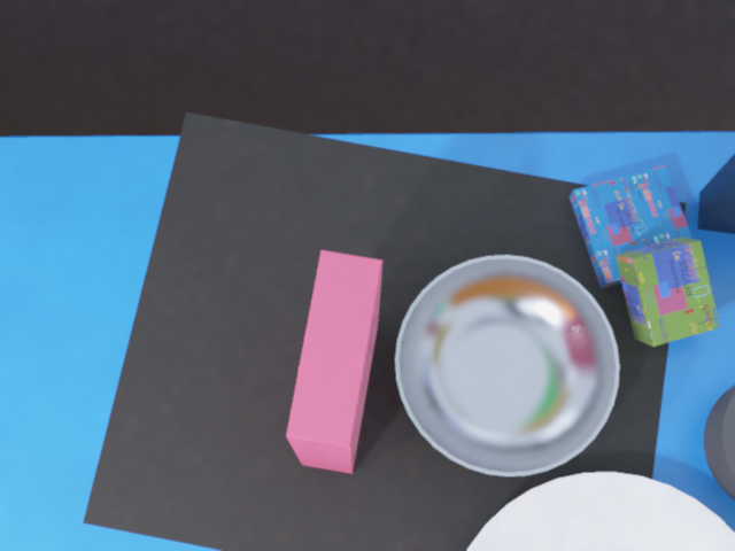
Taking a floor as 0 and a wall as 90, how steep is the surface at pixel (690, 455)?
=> about 0°
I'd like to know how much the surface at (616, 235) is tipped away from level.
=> about 0°
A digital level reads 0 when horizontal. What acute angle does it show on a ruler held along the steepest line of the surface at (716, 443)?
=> about 90°
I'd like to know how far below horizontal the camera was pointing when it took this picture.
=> about 75°
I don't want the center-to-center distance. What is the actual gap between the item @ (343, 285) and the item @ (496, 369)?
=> about 0.018m
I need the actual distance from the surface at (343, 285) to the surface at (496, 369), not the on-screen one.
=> about 0.232m
